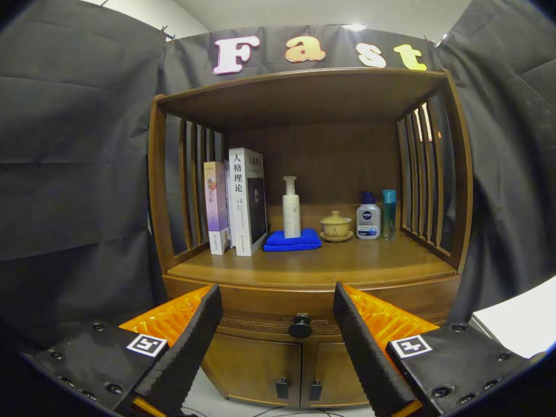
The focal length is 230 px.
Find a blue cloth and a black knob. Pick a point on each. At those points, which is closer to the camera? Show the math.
Blue cloth: at (280, 244), depth ≈ 42.7 cm
Black knob: at (298, 330), depth ≈ 23.1 cm
Comparison: 23.1 < 42.7
Answer: black knob
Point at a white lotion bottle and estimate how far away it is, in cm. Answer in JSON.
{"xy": [289, 199], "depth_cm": 49.7}
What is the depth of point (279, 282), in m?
0.270
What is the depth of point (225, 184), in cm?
41.8
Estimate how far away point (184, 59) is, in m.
0.941
